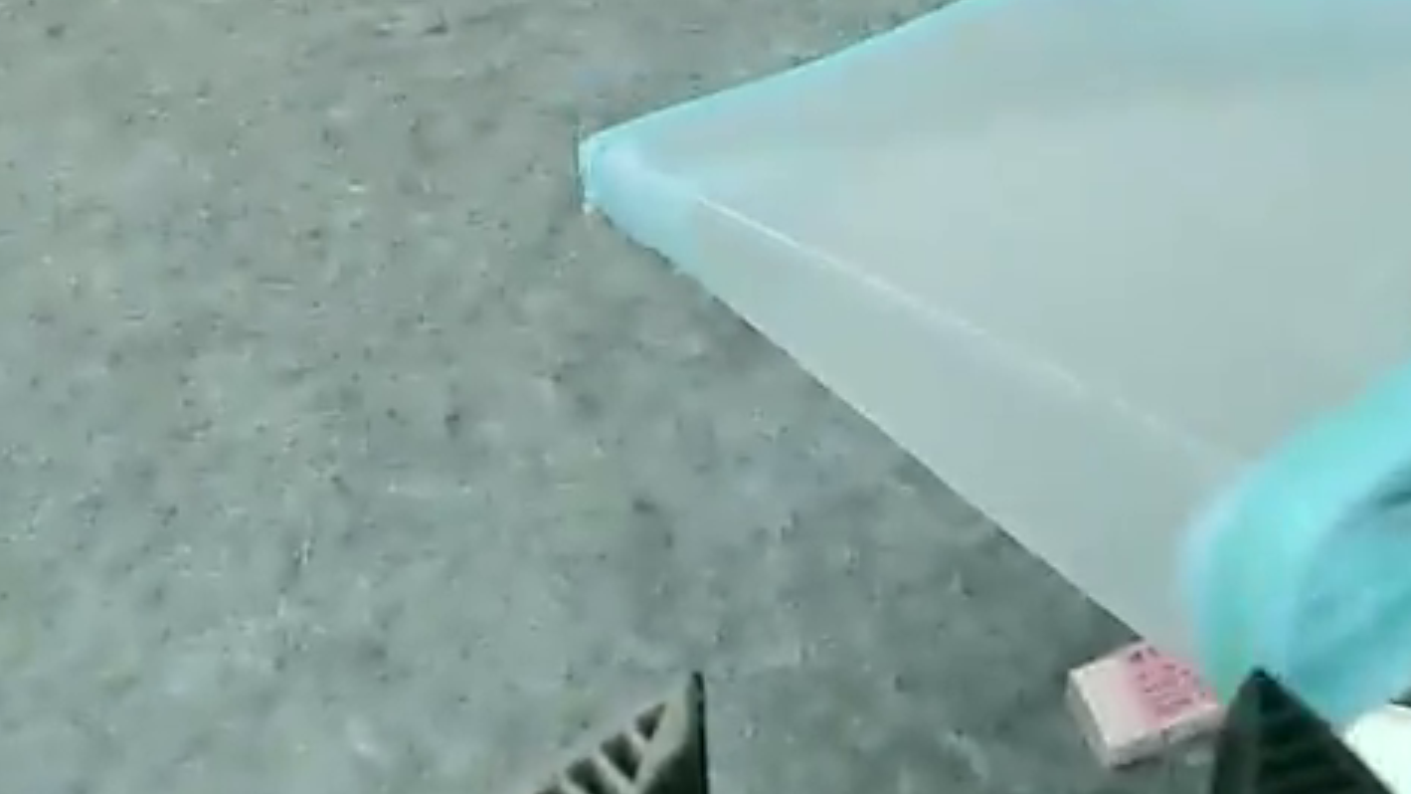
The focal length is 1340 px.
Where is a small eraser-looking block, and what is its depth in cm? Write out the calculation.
Position in the image: (1141, 699)
Edge pixels: (1121, 648), (1166, 749)
Span in the image = √((1166 - 1121)² + (749 - 648)²) = 111 px
True span ≈ 1.8 cm
Depth = focal length × true span / span in the image = 1340 × 1.8 / 111 = 21.7 cm
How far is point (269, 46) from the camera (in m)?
0.311
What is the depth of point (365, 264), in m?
0.283
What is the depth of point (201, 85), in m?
0.309
